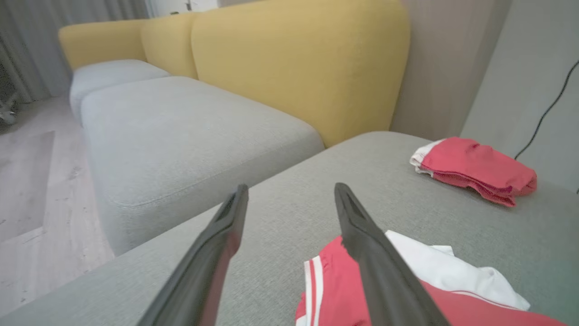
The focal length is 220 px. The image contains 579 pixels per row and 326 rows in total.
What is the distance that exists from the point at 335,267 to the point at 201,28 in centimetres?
134.6

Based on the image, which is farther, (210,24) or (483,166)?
(210,24)

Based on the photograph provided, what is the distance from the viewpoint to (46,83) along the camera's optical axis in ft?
7.441

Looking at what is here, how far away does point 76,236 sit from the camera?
752mm

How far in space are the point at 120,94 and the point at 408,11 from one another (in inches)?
44.13

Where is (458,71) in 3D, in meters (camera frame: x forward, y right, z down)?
(0.648, 0.510, -0.305)

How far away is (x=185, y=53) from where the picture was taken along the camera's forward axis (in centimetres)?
132.7

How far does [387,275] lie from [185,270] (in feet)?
0.192

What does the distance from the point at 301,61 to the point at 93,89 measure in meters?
1.139

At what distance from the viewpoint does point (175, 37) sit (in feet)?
4.472

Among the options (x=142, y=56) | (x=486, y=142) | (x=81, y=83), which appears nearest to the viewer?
(x=486, y=142)

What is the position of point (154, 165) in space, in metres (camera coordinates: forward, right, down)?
(0.461, -0.284, -0.016)

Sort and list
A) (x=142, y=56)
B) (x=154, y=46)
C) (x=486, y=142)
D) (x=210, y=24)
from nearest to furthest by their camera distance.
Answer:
(x=486, y=142), (x=210, y=24), (x=154, y=46), (x=142, y=56)

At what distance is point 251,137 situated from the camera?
0.568 meters

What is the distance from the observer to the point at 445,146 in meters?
0.380

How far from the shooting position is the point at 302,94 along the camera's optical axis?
0.721 metres

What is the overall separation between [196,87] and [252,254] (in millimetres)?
956

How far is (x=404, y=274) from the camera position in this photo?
6.2cm

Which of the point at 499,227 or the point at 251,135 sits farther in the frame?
the point at 251,135

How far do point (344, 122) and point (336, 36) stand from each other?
0.749ft

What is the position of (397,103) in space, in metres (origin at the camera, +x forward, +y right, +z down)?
(0.812, 0.401, -0.255)

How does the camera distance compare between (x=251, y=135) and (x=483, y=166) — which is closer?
(x=483, y=166)

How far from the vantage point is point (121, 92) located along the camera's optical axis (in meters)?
0.938
